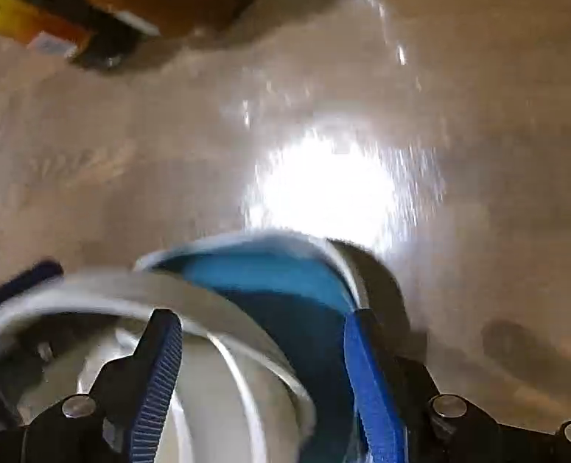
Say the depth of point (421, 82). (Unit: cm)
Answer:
Depth: 18.9 cm.
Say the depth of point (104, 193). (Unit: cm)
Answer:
Depth: 28.1 cm.
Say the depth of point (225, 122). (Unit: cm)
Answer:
Depth: 23.8 cm.
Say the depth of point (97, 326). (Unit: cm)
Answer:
Depth: 15.8 cm.
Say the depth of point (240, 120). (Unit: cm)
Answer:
Depth: 23.4 cm.
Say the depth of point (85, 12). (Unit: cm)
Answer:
Depth: 24.4 cm.
